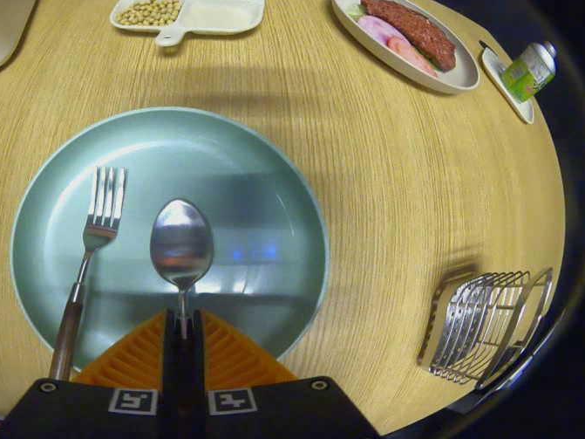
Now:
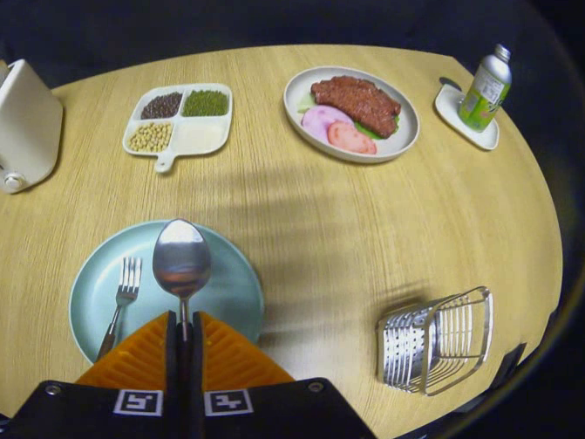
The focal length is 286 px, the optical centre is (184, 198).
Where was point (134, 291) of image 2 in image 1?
[112, 225]
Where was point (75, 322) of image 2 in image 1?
[19, 268]
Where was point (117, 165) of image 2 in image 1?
[98, 45]
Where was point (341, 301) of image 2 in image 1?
[405, 257]
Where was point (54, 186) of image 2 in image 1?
[9, 76]
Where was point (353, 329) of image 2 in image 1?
[413, 296]
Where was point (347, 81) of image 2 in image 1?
[400, 6]
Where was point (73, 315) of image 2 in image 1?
[18, 257]
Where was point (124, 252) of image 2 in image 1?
[99, 159]
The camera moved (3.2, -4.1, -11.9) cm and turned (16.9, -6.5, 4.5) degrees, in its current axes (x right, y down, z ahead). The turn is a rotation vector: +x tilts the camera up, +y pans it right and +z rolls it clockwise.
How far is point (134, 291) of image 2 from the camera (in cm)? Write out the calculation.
Match in image 1: (112, 225)
Lens distortion: too large to triangulate
Depth by eye: about 30.5 cm
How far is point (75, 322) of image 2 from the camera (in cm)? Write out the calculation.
Match in image 1: (19, 268)
Lens distortion: too large to triangulate
Depth by eye: about 27.9 cm
